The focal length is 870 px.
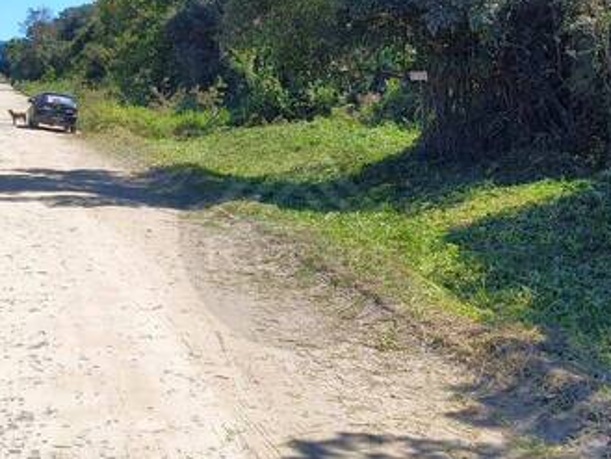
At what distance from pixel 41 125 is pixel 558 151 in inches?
840

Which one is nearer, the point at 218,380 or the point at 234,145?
the point at 218,380

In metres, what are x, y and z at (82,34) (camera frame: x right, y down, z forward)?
(-18.65, -16.31, 72.13)

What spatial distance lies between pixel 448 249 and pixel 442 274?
0.90 m

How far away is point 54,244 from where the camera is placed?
9.25 meters

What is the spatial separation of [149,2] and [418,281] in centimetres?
3592

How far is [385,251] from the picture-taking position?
9.13 m

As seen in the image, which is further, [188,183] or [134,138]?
[134,138]

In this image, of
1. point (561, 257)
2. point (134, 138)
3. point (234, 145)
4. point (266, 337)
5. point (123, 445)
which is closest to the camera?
point (123, 445)

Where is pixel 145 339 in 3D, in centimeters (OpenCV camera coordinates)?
(-112, 77, 608)

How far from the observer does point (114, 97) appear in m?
40.0

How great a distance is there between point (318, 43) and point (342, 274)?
6.53m

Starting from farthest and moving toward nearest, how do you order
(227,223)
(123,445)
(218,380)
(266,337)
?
1. (227,223)
2. (266,337)
3. (218,380)
4. (123,445)

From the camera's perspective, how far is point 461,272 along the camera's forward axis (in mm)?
8250

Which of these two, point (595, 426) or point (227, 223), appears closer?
point (595, 426)

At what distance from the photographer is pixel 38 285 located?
290 inches

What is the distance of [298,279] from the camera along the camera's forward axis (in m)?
8.27

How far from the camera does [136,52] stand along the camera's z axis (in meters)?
40.4

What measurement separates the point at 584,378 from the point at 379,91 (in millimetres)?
21585

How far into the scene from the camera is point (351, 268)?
834 centimetres

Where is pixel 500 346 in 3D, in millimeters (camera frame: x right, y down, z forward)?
(1339, 804, 5971)

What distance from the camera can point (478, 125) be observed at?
14.5 metres

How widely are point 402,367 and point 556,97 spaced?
9.13 metres
